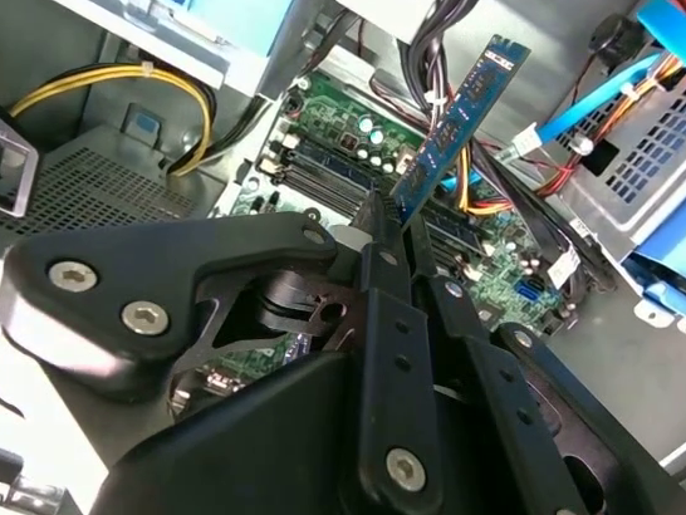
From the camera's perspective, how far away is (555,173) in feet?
0.85

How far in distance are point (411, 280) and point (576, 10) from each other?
0.24 m

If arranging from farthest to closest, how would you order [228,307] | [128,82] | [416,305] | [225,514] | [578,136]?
[128,82] → [578,136] → [416,305] → [228,307] → [225,514]

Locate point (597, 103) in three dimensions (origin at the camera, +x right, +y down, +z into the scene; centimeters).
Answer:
(12.7, -7.7, 24.5)

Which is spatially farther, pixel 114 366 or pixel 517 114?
pixel 517 114

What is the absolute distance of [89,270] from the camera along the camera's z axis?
76mm

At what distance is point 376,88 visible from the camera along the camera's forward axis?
0.30 metres

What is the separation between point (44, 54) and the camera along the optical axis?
9.20 inches

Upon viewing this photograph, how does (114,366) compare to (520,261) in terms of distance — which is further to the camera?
(520,261)

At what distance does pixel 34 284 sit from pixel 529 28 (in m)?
0.30

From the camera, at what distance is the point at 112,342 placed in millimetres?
67

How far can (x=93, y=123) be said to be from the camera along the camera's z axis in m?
0.32

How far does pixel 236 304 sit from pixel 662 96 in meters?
0.21

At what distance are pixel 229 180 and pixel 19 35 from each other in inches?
5.84

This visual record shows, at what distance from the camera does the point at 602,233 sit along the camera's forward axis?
8.33 inches

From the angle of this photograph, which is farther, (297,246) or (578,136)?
(578,136)

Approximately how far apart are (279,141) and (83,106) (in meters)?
0.13

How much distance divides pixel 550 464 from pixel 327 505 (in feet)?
0.12

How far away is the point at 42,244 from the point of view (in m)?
0.08

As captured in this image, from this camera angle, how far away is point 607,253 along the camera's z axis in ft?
0.68

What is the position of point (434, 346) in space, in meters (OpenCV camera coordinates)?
(0.021, 0.020, 0.113)

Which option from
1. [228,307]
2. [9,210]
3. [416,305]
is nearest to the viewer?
[228,307]

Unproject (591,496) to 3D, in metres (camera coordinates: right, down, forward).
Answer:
(0.049, 0.047, 0.095)
